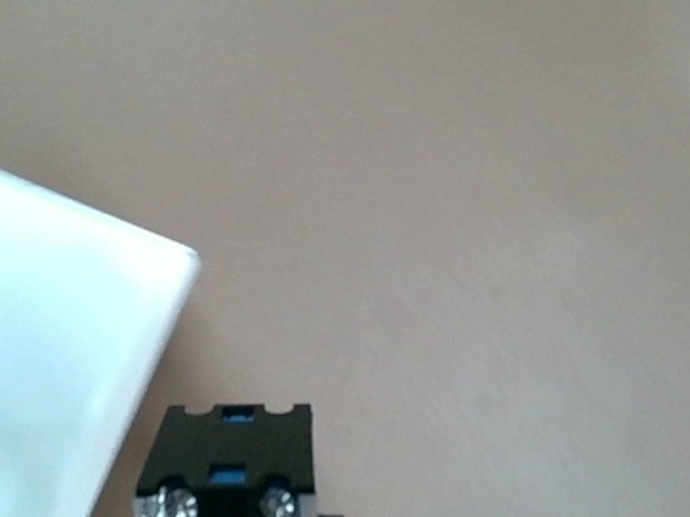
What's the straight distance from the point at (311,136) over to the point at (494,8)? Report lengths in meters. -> It's about 0.146 m.
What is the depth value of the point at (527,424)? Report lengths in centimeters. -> Looks like 45.2 cm.
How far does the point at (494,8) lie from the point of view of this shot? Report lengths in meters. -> The point at (494,8) sits about 0.494 m away.
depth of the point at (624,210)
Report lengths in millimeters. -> Roughly 473 mm from the viewpoint.
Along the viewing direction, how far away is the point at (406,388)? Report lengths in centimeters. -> 45.5 cm from the camera.
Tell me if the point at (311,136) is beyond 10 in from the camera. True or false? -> true
